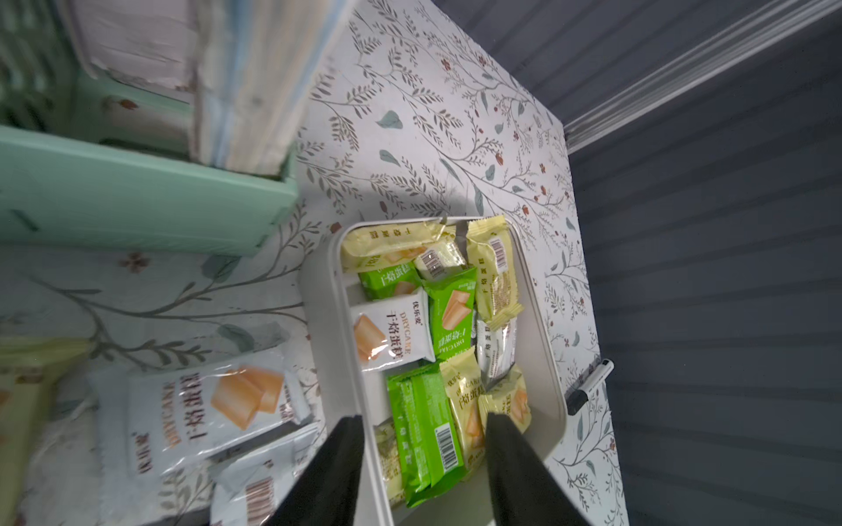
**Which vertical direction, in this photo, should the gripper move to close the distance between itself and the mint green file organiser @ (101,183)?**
Up.

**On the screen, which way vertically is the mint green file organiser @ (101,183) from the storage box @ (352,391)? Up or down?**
Up.

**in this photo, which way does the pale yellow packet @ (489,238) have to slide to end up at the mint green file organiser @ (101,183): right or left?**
Left.

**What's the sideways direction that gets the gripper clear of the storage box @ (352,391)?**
Right.

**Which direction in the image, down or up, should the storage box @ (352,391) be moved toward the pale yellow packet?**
Up.

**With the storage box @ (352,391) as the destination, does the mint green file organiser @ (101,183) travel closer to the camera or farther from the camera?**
Farther.

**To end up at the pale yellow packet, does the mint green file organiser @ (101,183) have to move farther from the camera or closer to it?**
Farther.

